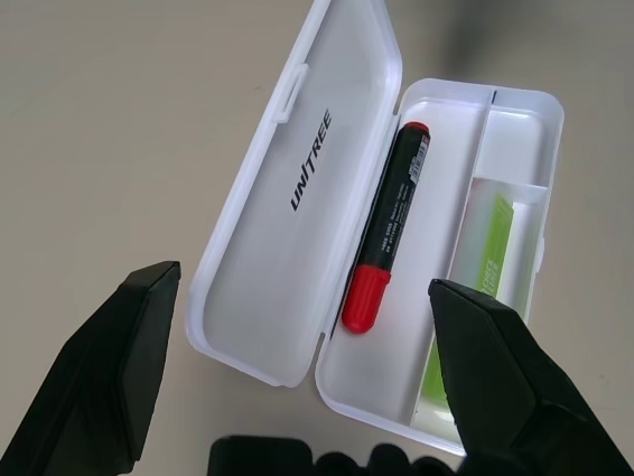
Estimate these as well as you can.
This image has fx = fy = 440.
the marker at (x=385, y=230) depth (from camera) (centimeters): 23.0
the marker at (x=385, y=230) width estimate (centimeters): 1.8
